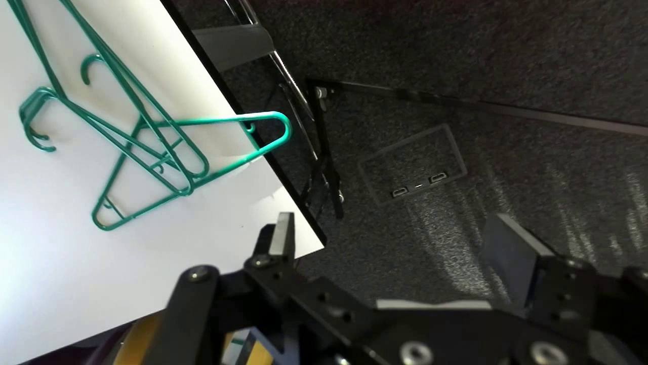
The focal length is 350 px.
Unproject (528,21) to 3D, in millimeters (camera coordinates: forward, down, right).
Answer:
(1026, -476, 620)

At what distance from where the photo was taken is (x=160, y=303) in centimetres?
70.2

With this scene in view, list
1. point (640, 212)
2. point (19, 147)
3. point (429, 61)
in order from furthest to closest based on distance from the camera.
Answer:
point (640, 212), point (429, 61), point (19, 147)

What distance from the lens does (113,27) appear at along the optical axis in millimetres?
460

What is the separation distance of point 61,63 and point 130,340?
0.717 metres

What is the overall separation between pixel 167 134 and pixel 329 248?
1.114m

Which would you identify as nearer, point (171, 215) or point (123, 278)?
point (171, 215)

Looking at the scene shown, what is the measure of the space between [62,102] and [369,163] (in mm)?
990

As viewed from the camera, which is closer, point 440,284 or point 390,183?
point 390,183

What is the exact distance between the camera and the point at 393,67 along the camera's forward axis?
3.764 ft

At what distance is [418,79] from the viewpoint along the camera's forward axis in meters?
1.151

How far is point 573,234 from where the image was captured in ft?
4.312

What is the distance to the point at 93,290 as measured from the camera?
0.716m

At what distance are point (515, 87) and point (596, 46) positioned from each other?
0.231 metres

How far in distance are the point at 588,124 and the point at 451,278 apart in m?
0.785

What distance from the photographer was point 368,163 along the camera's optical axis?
1.318 metres

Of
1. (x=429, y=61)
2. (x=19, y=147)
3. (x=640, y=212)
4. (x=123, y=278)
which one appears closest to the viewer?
(x=19, y=147)

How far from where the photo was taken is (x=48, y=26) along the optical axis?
475 millimetres

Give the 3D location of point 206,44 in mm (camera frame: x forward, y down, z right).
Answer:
(671, -265, -218)

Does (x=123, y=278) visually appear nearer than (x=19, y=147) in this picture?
No

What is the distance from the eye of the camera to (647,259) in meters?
1.314

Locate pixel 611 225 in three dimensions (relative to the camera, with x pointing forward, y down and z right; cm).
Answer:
(127.6, 16.1, 107.7)

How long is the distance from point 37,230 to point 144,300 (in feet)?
0.787
